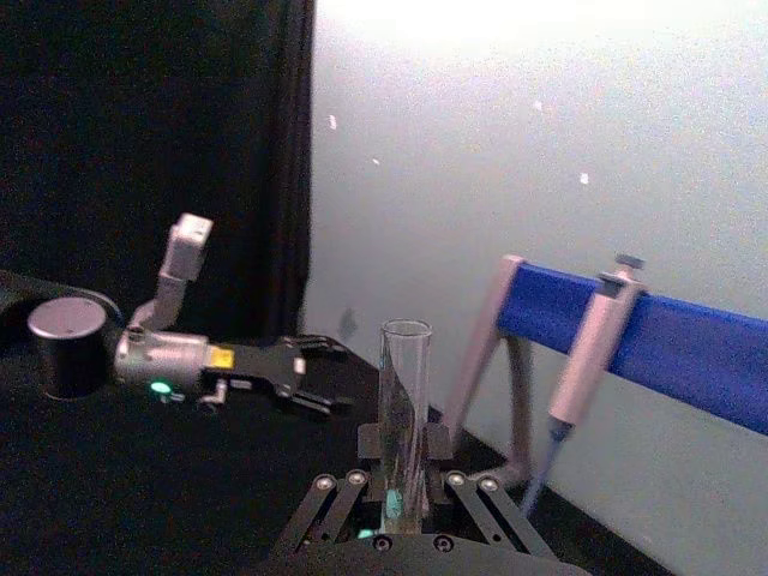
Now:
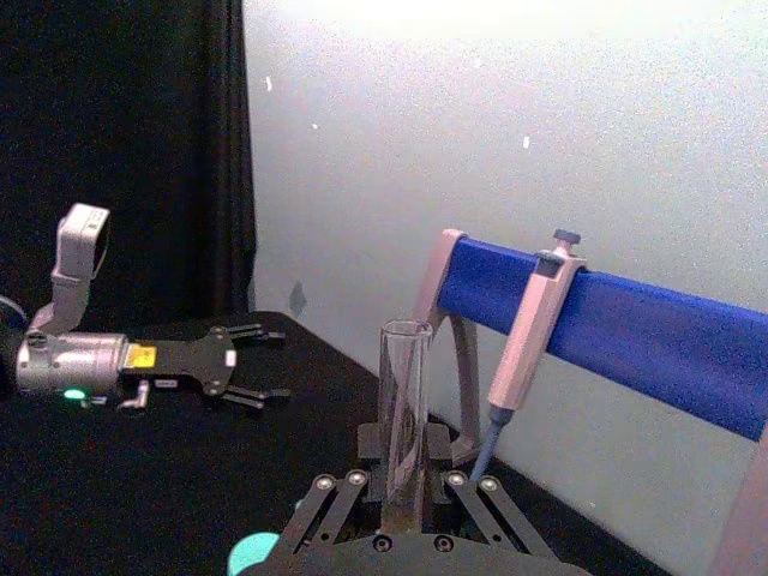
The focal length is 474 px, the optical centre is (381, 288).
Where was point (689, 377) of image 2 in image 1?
[754, 396]
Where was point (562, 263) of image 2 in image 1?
[624, 285]
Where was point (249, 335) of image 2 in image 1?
[315, 346]
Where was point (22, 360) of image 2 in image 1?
[121, 351]
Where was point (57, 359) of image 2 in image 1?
[150, 353]
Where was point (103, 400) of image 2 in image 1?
[181, 397]
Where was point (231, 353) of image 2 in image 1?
[299, 361]
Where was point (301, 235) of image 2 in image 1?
[358, 263]
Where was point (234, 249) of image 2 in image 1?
[292, 273]
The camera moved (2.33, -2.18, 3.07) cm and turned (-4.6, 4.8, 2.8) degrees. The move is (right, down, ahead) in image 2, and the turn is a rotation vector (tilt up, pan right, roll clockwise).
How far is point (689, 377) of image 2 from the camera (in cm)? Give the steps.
Same point in image 1: (754, 396)
Lens distortion: small
With the camera's turn undone = (754, 396) rotated by (4.6, -4.8, -2.8) degrees = (693, 335)
Disparity in y = 335 - 377 = -42 px
Pixels from centre = 335 - 288 = 47 px
Depth = (focal length * move down - pixels from centre * move ahead) / disparity = (474 * (-2.18) - 47 * 3.07) / (-42) = (-1033.32 - 144.29) / (-42) = -1177.61 / (-42) = 28.0 cm
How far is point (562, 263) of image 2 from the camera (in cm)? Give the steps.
Same point in image 1: (624, 285)
Lens distortion: small
With the camera's turn undone = (624, 285) rotated by (4.6, -4.8, -2.8) degrees = (575, 237)
Disparity in y = 237 - 263 = -26 px
Pixels from centre = 237 - 288 = -51 px
Depth = (focal length * move down - pixels from centre * move ahead) / disparity = (474 * (-2.18) - (-51) * 3.07) / (-26) = (-1033.32 - (-156.57)) / (-26) = -876.75 / (-26) = 33.7 cm
